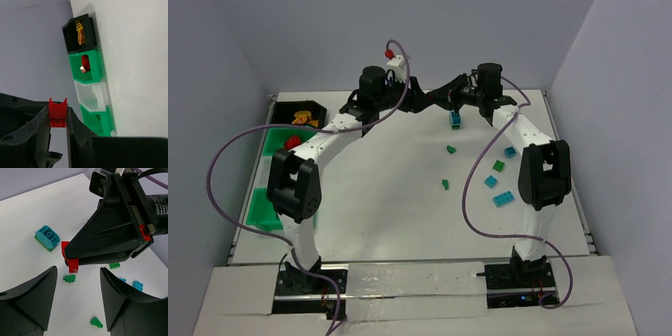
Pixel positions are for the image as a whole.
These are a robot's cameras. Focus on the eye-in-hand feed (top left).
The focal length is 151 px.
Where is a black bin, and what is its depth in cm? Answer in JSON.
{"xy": [68, 36], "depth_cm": 66.5}
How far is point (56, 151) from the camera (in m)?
0.883
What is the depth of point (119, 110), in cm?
53.6
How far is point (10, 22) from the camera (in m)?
0.697
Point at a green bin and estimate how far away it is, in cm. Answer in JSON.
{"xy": [97, 72], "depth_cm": 55.1}
